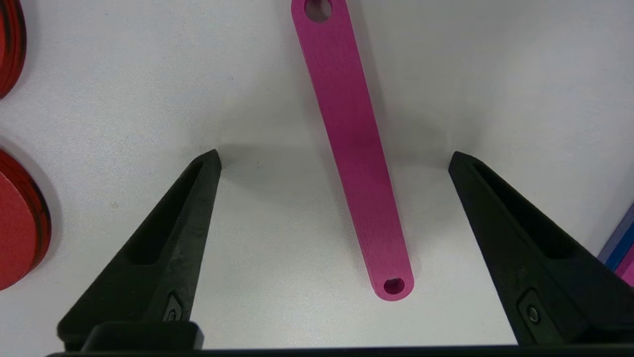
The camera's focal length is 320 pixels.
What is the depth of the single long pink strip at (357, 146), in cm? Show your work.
True span ≈ 1.8 cm
Edges: (333, 153), (380, 140)
Span in pixels = √((380 − 333)² + (153 − 140)²) = 49 px
Depth = focal length × true span ÷ span in pixels = 320 × 1.8 ÷ 49 = 11.8 cm
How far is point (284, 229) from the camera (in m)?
0.135
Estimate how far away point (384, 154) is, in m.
0.125
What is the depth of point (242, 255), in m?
0.139
